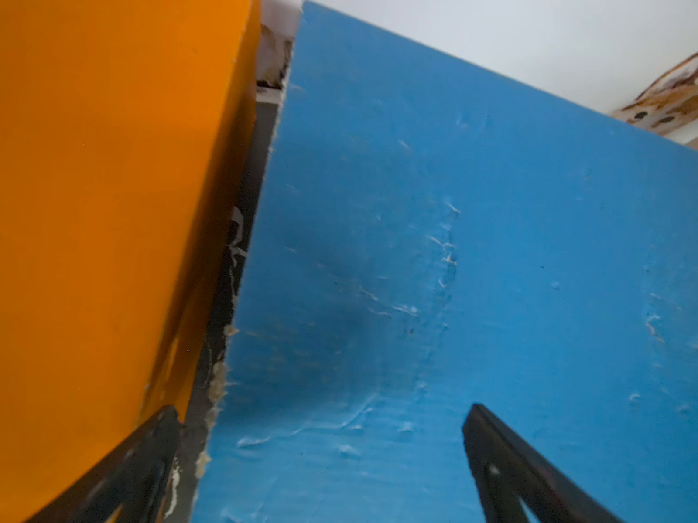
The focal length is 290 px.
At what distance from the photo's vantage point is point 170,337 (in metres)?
0.123

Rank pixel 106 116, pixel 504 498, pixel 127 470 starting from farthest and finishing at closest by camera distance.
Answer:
pixel 106 116 > pixel 504 498 > pixel 127 470

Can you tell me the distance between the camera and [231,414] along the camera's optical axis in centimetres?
10.6

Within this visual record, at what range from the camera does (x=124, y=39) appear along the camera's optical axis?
0.420ft

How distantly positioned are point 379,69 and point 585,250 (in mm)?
151

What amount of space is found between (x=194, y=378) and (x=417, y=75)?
9.38 inches

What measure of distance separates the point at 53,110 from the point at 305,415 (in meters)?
0.159

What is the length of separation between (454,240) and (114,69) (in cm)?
17.8

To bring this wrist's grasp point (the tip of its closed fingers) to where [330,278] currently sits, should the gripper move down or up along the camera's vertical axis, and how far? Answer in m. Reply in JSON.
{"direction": "up", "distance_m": 0.042}

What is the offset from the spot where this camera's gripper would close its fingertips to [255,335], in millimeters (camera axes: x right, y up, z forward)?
(-29, 22, 17)

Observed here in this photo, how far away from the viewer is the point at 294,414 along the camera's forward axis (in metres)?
0.113

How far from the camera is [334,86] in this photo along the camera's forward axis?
144 millimetres

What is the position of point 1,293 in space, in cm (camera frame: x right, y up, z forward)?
(-12.8, -1.1, 9.7)

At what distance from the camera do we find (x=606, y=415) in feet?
0.539

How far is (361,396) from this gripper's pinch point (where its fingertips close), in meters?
0.029

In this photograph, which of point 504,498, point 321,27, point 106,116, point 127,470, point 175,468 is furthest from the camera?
point 175,468

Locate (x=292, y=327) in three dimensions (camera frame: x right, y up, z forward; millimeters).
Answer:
(-23, -25, 118)

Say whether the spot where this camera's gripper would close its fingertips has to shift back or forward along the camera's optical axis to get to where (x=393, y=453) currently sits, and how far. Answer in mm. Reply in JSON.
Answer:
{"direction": "forward", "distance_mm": 27}

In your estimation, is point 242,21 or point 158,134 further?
point 242,21

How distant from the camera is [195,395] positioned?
20.8 cm

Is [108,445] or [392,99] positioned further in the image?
[392,99]

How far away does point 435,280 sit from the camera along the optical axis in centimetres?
14.4

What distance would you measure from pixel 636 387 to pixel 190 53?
287 mm

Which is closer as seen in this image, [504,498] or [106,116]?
[504,498]

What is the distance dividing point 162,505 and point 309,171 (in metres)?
0.120

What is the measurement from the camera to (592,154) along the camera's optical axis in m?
0.197

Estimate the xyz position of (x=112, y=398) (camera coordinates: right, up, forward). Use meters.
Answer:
(-0.088, -0.047, 0.102)
